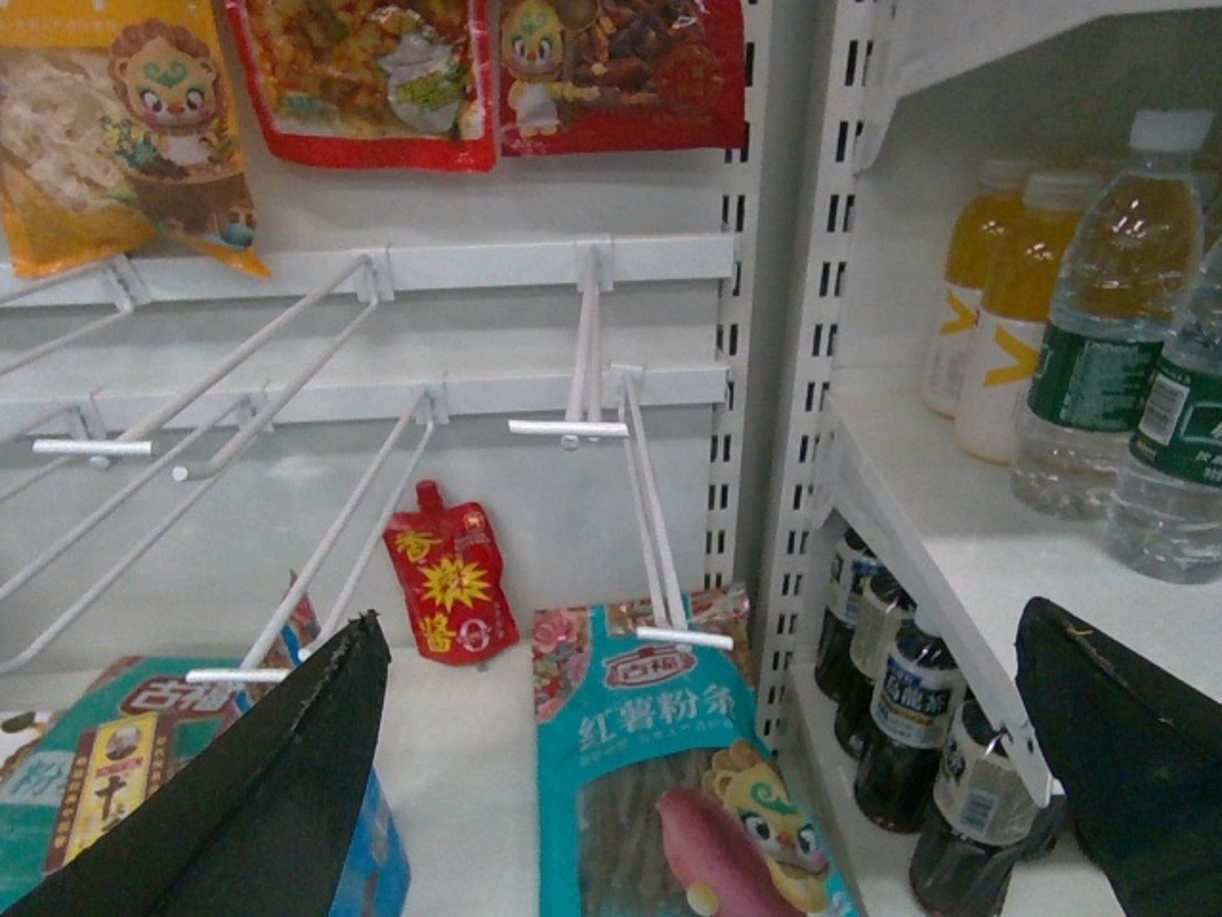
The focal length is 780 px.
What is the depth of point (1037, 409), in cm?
44.8
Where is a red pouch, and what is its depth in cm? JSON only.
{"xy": [443, 549], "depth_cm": 65.7}
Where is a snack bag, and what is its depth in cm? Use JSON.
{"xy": [363, 85], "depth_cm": 45.0}
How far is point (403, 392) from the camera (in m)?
0.568
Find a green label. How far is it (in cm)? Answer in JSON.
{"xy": [1089, 386], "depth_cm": 41.7}
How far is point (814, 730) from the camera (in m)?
0.702
